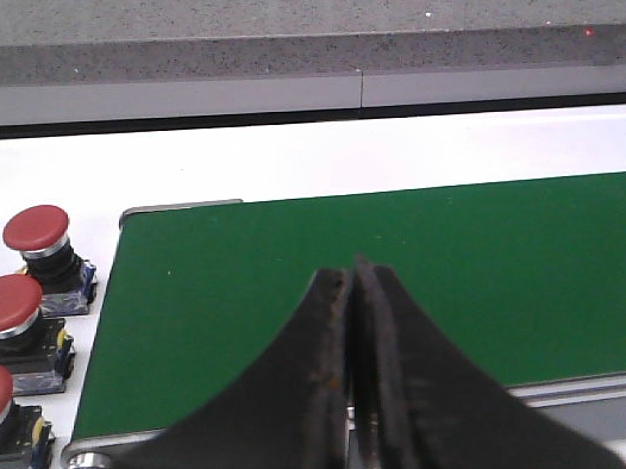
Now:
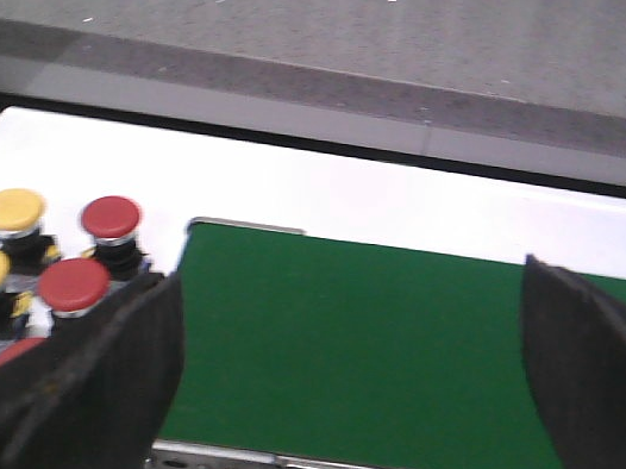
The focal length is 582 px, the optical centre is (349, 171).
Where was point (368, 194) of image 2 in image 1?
[313, 154]
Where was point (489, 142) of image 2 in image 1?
[424, 79]
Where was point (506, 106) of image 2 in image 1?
[431, 39]
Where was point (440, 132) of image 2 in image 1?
[374, 79]
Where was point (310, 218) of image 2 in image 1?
[257, 188]
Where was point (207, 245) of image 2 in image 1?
[141, 235]
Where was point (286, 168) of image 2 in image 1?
[227, 145]
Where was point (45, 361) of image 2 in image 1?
on the gripper
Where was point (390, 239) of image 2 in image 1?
[341, 193]
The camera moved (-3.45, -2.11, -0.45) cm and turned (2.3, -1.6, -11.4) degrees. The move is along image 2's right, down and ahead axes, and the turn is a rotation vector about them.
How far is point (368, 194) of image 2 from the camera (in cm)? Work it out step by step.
In image 1: (313, 154)
Lens distortion: small
Without the rotation = (313, 154) rotated by (-2.3, 1.6, 11.4) degrees = (331, 172)
Disparity in x = 331 - 368 = -37 px
Pixels from centre = 331 - 349 = -18 px
Depth = (focal length * move right - pixels from centre * move ahead) / disparity = (582 * (-3.45) - (-18) * (-0.45)) / (-37) = (-2007.9 - 8.1) / (-37) = -2016 / (-37) = 54.5 cm
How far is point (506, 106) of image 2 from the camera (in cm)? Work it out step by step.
In image 1: (431, 39)
Lens distortion: small
Without the rotation = (431, 39) rotated by (-2.3, 1.6, 11.4) degrees = (469, 83)
Disparity in x = 469 - 506 = -37 px
Pixels from centre = 469 - 349 = 120 px
Depth = (focal length * move right - pixels from centre * move ahead) / disparity = (582 * (-3.45) - 120 * (-0.45)) / (-37) = (-2007.9 - (-54)) / (-37) = -1953.9 / (-37) = 52.8 cm
